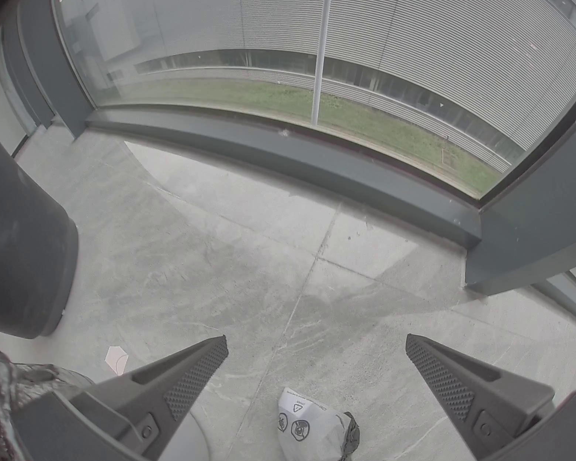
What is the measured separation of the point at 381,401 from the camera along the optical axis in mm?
178

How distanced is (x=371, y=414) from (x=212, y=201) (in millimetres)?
410

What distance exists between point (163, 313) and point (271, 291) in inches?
6.61

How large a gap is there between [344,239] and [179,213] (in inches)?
11.36

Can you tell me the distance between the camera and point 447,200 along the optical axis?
0.267 metres

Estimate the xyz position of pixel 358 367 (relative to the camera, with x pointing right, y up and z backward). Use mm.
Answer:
(88, -179, -204)

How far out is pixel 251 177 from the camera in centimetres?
35.7

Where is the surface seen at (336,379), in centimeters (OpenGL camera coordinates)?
(5.8, -19.0, -19.9)

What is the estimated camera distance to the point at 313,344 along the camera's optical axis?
223 mm

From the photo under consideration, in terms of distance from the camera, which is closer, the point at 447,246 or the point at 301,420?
the point at 301,420

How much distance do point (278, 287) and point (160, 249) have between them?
0.691 feet

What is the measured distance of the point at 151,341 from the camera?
0.738 feet

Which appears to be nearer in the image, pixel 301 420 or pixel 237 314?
pixel 301 420

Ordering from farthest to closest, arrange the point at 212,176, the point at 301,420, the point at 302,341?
1. the point at 212,176
2. the point at 302,341
3. the point at 301,420

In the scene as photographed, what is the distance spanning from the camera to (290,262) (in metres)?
0.277

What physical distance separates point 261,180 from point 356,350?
12.47 inches

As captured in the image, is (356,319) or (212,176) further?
(212,176)

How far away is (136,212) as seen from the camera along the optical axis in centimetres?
33.5

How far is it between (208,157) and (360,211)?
32.9 centimetres

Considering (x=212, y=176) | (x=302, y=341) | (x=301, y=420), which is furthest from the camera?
(x=212, y=176)

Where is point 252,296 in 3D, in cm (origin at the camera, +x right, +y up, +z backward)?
(-5.1, -9.1, -25.6)

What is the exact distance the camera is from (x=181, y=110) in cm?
42.5

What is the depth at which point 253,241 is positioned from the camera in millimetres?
294
